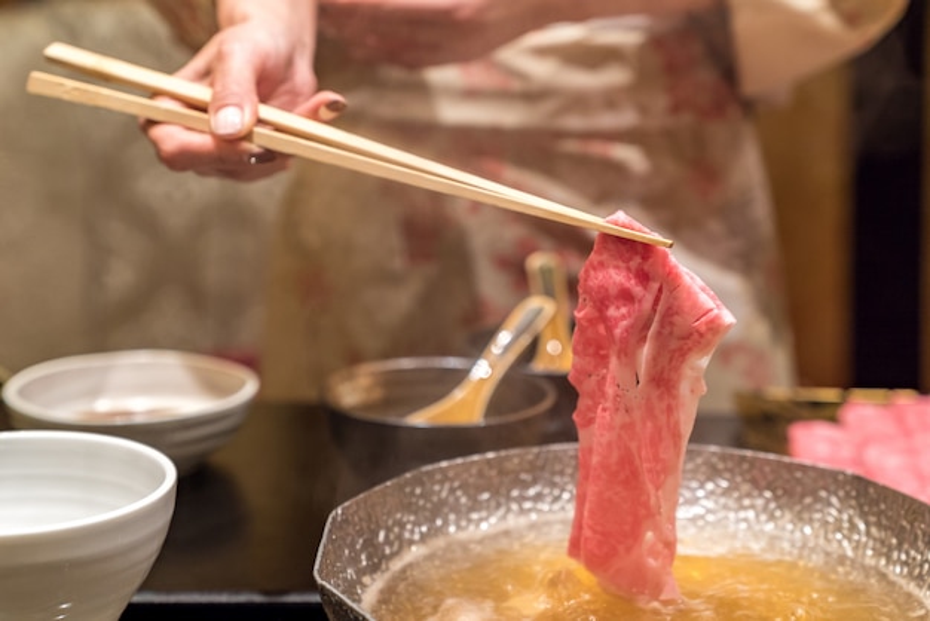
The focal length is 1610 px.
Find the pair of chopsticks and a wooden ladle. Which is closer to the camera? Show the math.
Pair of chopsticks: at (294, 137), depth ~ 61.5 cm
Wooden ladle: at (489, 366), depth ~ 85.2 cm
Comparison: 61.5 < 85.2
Closer: pair of chopsticks
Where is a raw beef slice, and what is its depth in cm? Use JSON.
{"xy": [635, 406], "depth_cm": 59.0}
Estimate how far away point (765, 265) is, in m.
1.074
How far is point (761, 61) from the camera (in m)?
0.993
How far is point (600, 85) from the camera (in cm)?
101.2
